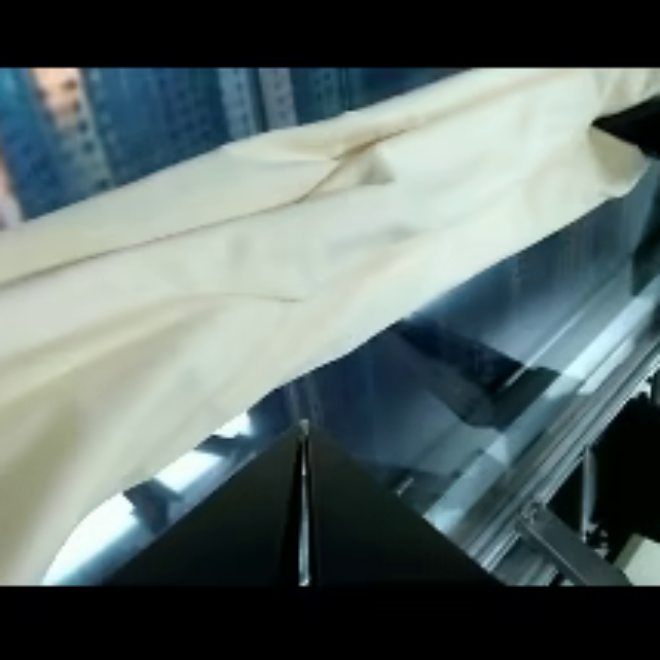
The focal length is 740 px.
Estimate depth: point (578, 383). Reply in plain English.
The image puts point (578, 383) at a depth of 711 millimeters.

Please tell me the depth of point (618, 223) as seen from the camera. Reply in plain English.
Looking through the camera, point (618, 223) is about 698 millimeters away.

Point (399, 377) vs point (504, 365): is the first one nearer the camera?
yes

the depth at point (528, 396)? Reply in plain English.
In camera coordinates, point (528, 396) has a depth of 650 millimeters.

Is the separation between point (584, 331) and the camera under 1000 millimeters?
yes

